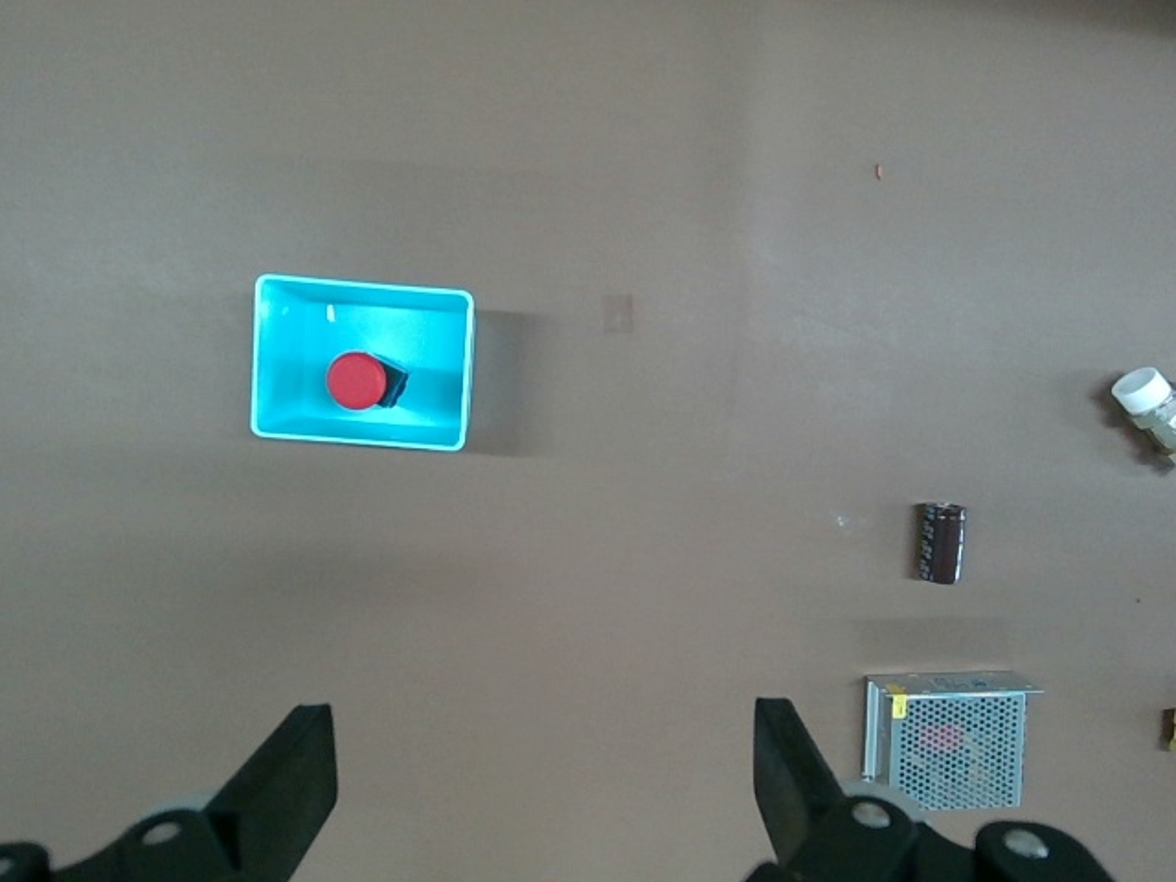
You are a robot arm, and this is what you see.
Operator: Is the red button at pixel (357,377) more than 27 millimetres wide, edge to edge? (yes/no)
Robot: Yes.
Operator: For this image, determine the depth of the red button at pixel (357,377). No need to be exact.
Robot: About 467 millimetres.
